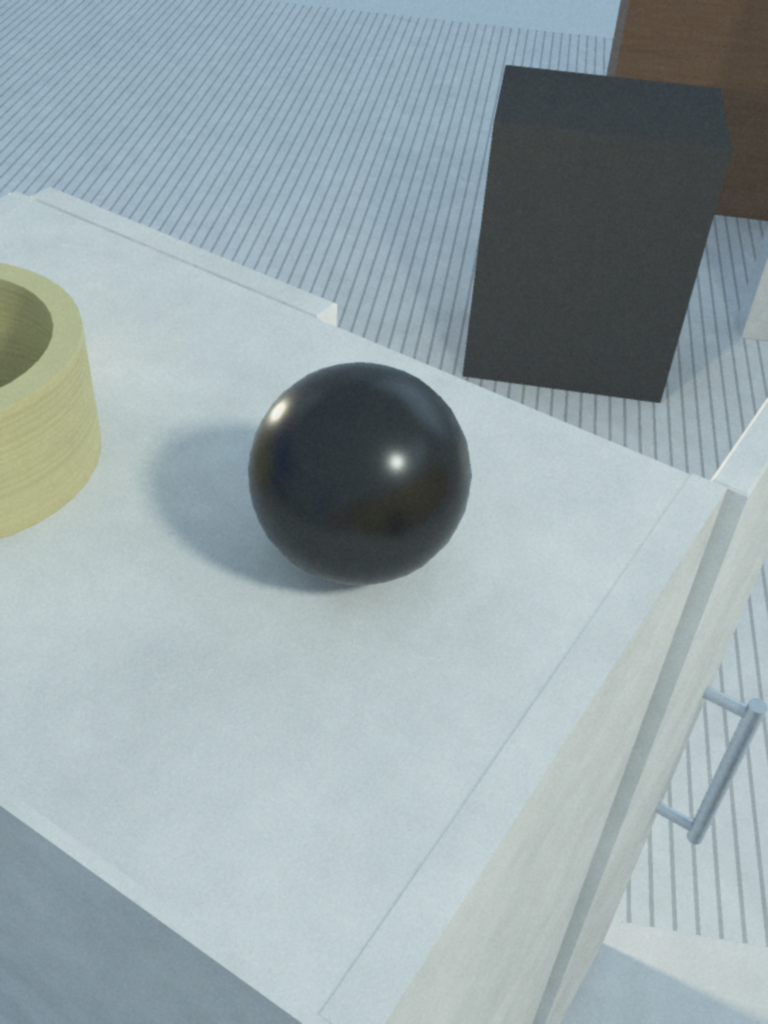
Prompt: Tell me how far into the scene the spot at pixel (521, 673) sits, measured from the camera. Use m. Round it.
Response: about 0.3 metres

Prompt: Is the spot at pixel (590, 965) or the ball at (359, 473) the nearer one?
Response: the ball at (359, 473)

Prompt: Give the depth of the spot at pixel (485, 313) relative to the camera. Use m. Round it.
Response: about 2.5 metres

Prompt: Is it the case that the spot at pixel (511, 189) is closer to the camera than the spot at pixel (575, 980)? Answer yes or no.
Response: no

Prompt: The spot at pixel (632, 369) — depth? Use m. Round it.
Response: about 2.5 metres

